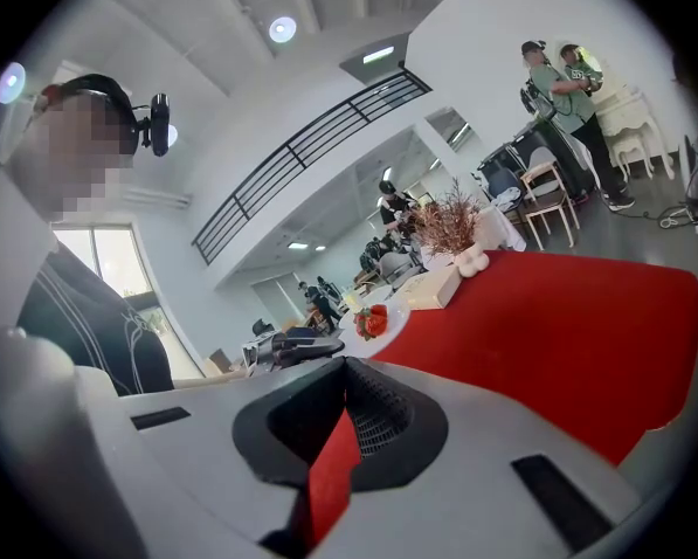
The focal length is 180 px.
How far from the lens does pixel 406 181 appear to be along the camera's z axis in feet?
14.133

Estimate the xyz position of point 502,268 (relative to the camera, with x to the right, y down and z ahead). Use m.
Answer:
(0.379, -0.025, 0.356)

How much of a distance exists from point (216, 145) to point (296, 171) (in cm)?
202.2

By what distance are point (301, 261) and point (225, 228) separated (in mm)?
2480

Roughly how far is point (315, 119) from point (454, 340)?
3.933 metres

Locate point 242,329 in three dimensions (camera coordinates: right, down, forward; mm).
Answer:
(-2272, 1077, 3380)

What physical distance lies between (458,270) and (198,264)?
14.509 feet

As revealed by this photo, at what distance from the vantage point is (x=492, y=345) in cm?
22.3

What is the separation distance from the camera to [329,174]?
2687 millimetres

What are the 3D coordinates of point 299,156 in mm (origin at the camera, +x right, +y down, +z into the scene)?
(-903, -2267, 2774)

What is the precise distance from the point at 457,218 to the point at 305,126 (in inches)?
143.57

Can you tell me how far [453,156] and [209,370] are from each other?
533.3 cm

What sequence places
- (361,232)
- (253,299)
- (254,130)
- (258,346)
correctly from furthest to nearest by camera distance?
(361,232)
(253,299)
(254,130)
(258,346)

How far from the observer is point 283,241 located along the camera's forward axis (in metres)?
4.125

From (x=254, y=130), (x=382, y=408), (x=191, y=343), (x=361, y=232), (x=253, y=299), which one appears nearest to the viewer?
(x=382, y=408)

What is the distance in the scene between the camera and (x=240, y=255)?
120.35 inches

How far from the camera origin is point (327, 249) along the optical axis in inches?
204.27

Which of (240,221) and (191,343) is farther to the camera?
(240,221)

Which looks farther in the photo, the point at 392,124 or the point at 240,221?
the point at 240,221

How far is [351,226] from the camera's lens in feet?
16.695

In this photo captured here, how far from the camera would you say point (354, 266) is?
5199mm

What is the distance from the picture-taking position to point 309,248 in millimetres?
5129

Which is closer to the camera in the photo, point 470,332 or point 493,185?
point 470,332
